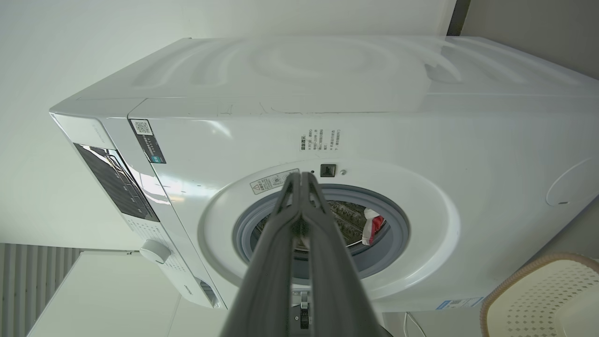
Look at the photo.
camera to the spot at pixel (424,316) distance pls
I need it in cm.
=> Approximately 98 cm.
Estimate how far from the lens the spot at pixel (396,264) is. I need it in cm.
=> That's 51 cm.
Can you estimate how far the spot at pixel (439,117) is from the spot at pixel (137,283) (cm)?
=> Roughly 138 cm in a straight line.
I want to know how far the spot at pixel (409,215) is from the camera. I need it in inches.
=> The spot at pixel (409,215) sits about 16 in away.
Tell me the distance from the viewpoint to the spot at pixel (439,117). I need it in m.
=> About 0.26 m.
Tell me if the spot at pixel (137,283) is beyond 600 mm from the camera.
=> Yep.
